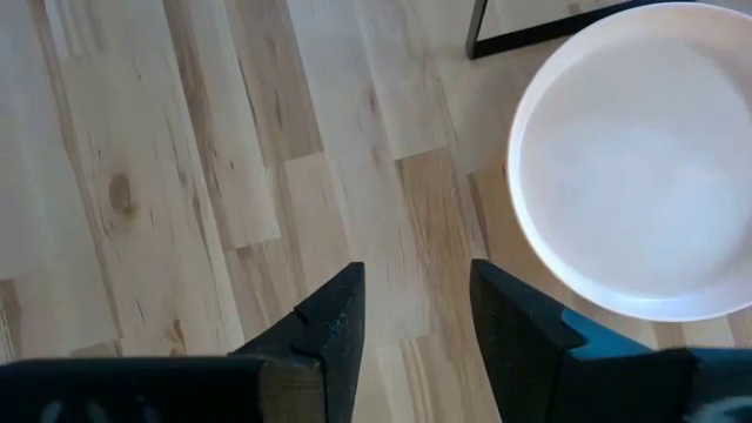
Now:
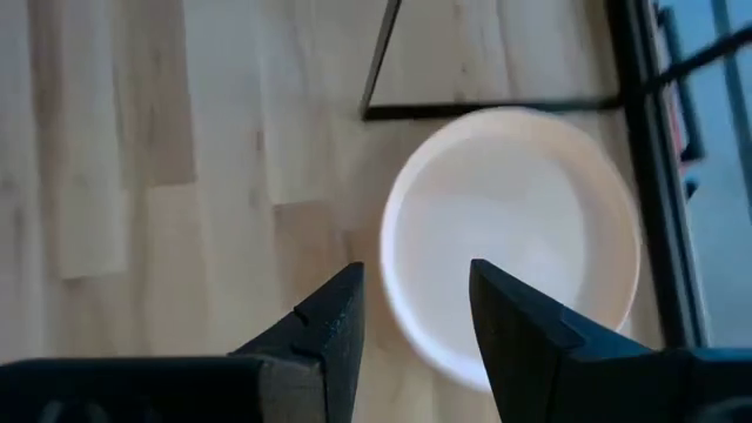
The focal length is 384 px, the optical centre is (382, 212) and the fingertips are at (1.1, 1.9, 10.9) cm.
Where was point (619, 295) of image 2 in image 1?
out of view
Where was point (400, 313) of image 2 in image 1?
[536, 248]
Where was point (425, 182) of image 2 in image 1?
[547, 111]
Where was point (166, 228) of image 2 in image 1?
[305, 195]
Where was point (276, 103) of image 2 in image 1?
[383, 61]
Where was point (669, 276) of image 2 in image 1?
out of view
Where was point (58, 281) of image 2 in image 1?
[233, 250]
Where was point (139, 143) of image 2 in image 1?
[270, 124]
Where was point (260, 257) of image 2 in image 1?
[390, 211]
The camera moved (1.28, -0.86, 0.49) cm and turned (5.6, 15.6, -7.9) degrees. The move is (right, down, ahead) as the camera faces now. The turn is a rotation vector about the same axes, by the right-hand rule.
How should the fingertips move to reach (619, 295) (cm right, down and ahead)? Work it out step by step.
Same point in image 1: out of view, so can't triangulate
Depth ≈ 26.9 cm
Right of the camera ≈ 16.8 cm
Down from the camera ≈ 5.9 cm
From the fingertips = (right, down, depth) - fingertips = (16.8, 5.9, 26.9) - (1.1, 1.9, 10.9) = (15.7, 4.0, 16.0) cm
Would the fingertips close on that exact spot? no
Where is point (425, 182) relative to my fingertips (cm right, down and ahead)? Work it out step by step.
Same point in image 1: (547, 111)
Lens distortion: small, but there's too little parallax to triangulate reliably
Depth ≈ 26.7 cm
Right of the camera = (x - centre x) * depth / focal length = (425 - 382) * 26.7 / 384 = 3.0 cm
Down from the camera = (y - centre y) * depth / focal length = (182 - 212) * 26.7 / 384 = -2.1 cm
From the fingertips = (right, down, depth) - fingertips = (3.0, -2.1, 26.7) - (1.1, 1.9, 10.9) = (1.9, -4.0, 15.8) cm
Would the fingertips close on that exact spot? no
